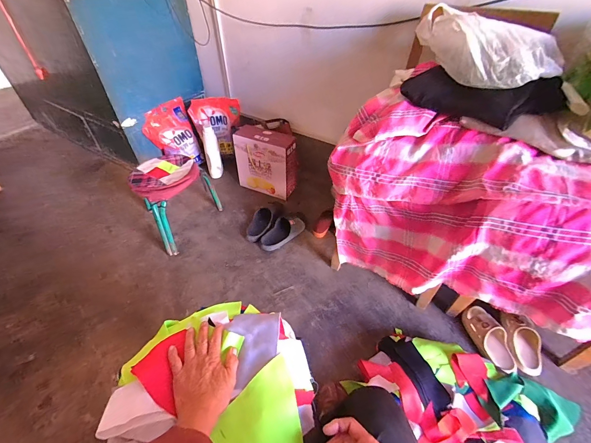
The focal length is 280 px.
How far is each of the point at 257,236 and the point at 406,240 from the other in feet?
2.080

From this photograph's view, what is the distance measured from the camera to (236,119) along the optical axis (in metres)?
1.510

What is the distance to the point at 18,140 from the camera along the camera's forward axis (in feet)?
6.291

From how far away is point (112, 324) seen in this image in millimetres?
973

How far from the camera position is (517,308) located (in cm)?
71.0

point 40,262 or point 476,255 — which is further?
point 40,262

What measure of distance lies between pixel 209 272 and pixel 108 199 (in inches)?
28.79

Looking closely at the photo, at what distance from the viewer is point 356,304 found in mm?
1062

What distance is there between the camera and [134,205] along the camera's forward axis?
4.528ft

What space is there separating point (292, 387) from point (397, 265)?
0.575 metres

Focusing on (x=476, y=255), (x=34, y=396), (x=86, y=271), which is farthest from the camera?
(x=86, y=271)

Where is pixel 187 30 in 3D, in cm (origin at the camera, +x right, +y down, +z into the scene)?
(-54.8, -96.6, 139.5)

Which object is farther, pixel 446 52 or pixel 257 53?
pixel 257 53

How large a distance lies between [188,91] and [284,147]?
757 mm

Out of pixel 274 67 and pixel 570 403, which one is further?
pixel 274 67

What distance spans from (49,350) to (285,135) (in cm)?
121.7

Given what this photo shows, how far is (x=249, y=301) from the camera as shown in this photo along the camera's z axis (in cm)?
109.3

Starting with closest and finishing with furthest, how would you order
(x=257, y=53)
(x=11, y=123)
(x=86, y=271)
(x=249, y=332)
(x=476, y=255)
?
(x=249, y=332) → (x=476, y=255) → (x=86, y=271) → (x=257, y=53) → (x=11, y=123)

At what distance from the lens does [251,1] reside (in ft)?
4.087

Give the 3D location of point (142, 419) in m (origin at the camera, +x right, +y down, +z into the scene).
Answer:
(-0.229, 0.296, 0.417)

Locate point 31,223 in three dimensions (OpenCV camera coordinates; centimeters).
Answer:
(-125.5, 0.9, 131.6)

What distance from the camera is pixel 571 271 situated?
588 millimetres

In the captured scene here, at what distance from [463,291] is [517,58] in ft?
1.919
